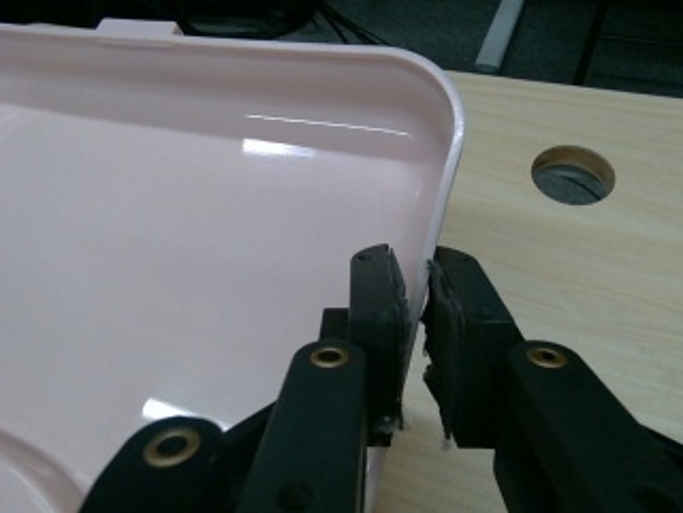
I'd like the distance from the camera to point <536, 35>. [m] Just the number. 1.338
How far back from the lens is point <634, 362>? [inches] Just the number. 8.5
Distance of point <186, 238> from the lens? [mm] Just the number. 166
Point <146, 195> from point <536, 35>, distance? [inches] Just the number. 58.2
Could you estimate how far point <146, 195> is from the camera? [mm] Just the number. 174
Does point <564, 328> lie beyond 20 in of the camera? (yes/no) No.
